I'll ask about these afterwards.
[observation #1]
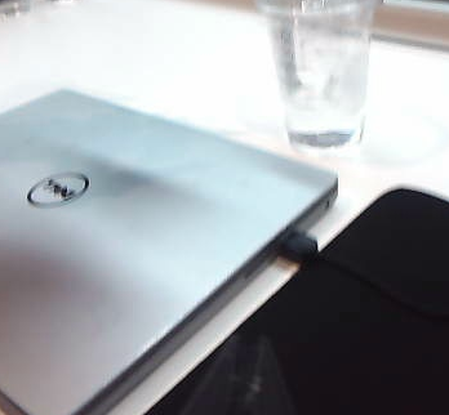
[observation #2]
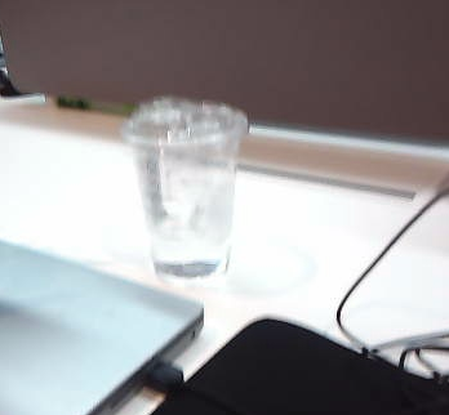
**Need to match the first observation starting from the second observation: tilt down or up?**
down

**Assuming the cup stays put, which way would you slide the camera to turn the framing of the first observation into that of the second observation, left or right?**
right

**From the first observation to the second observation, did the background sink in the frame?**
yes

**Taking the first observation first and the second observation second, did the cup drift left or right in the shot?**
left

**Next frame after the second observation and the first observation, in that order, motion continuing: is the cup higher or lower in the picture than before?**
higher

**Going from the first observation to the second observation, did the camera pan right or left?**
right

